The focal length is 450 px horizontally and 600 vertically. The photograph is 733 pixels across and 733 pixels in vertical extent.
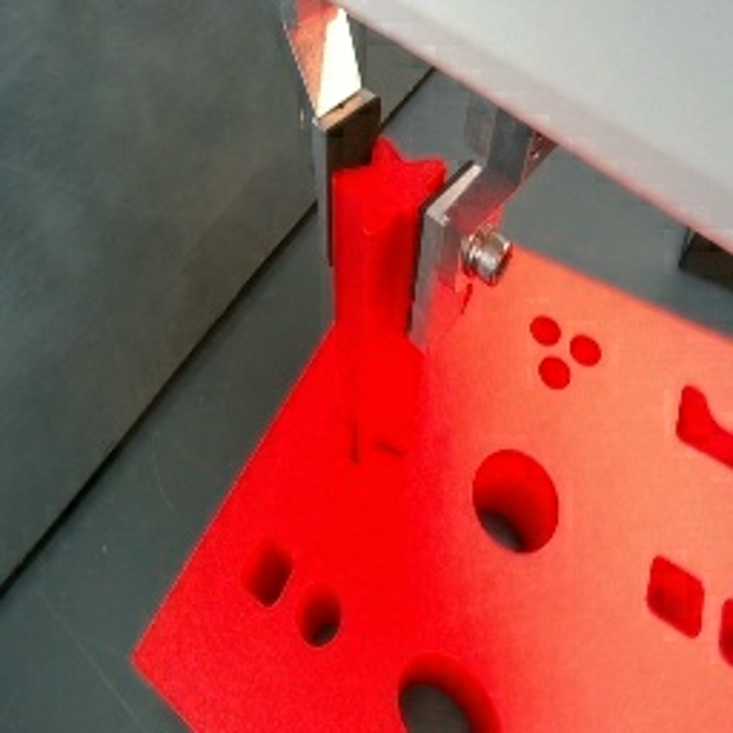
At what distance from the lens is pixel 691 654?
0.16 m

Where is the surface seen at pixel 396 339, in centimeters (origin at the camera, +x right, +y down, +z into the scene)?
(1.3, -0.7, 14.7)

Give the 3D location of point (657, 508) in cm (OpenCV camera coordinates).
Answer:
(12.3, 4.3, 18.3)

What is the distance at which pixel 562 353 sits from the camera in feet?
0.72

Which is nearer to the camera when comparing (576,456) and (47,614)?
(576,456)

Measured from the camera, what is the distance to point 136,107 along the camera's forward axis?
0.901 feet

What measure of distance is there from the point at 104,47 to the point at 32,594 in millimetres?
235

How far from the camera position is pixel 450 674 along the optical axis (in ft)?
0.56

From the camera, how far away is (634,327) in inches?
8.85

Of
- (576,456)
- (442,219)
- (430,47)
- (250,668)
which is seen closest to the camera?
(430,47)

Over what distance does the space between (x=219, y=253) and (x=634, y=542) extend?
0.863 ft

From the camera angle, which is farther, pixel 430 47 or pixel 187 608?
pixel 187 608

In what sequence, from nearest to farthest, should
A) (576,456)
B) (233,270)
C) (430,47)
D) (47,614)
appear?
(430,47), (576,456), (47,614), (233,270)

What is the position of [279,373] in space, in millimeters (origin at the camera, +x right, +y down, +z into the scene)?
(-50, 2, 284)

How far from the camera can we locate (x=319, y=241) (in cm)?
33.8

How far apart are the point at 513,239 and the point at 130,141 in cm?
26.3

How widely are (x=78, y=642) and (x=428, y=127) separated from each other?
37.8 centimetres

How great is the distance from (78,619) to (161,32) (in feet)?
0.87

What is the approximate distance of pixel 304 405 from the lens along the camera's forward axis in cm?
21.3

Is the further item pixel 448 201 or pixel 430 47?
pixel 448 201

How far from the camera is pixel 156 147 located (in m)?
0.28

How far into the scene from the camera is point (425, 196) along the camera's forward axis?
123 millimetres

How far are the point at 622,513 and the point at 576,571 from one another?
3.0cm
